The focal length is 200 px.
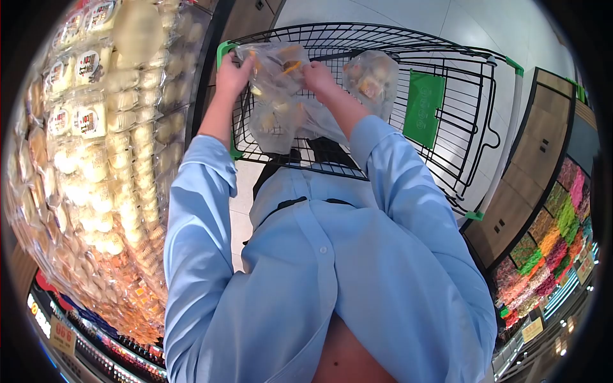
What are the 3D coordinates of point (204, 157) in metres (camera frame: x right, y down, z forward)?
(-0.154, -0.064, 0.270)

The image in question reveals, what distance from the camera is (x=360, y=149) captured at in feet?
1.081

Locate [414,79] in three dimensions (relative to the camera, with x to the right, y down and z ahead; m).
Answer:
(0.397, -0.434, 0.534)

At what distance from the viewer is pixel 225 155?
30.6cm

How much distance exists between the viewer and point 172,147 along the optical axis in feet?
1.674

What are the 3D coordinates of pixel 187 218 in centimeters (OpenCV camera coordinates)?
(-15.8, 2.6, 23.0)

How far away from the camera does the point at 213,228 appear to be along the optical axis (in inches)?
9.97

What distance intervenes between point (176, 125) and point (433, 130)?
32.78 inches

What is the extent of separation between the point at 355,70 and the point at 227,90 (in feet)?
1.728

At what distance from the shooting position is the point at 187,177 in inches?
10.28

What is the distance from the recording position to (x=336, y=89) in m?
0.357

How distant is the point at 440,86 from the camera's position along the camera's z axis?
1.458 feet

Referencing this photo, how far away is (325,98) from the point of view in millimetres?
379

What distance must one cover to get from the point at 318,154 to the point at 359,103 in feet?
2.824

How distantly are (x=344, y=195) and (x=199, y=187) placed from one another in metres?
0.278

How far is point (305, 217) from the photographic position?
28.9cm
